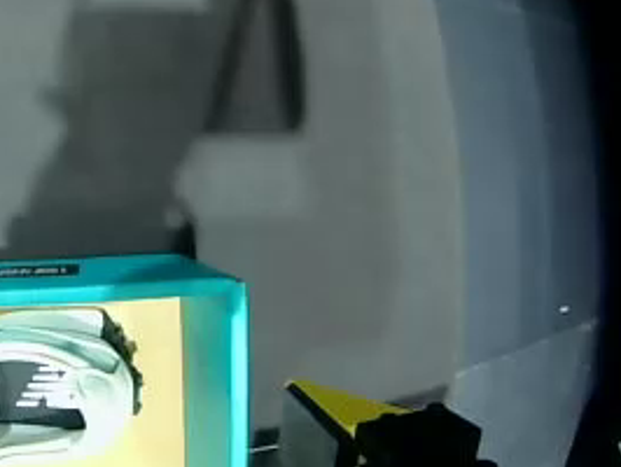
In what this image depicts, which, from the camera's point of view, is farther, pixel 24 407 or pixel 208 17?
pixel 208 17

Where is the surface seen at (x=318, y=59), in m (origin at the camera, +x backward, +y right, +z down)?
(-0.411, 0.014, -0.147)

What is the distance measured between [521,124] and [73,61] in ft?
4.92

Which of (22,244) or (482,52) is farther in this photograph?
(482,52)

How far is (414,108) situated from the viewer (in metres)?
0.46

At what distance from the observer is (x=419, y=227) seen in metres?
0.46

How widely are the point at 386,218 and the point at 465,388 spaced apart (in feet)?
3.90

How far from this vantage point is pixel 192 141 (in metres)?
0.37

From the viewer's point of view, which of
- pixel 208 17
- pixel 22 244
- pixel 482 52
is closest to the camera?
pixel 22 244

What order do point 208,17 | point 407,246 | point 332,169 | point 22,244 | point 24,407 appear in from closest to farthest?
point 24,407 → point 22,244 → point 208,17 → point 332,169 → point 407,246

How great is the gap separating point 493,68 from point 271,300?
135.3 centimetres

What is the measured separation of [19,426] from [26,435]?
0.02 m

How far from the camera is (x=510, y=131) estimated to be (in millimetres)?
1481

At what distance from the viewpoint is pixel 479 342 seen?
1.45m

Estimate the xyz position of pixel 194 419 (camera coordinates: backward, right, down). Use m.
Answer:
(-0.332, -0.075, 0.134)

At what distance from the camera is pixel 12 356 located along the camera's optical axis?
0.762 feet

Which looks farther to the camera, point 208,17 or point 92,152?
point 208,17

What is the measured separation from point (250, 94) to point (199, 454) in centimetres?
27.7

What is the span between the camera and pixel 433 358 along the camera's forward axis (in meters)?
0.48

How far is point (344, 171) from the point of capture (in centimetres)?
42.4

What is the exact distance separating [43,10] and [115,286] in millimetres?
244

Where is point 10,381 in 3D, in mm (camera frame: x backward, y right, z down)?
(-277, -193, 105)

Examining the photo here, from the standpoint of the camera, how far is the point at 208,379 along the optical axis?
0.956 ft
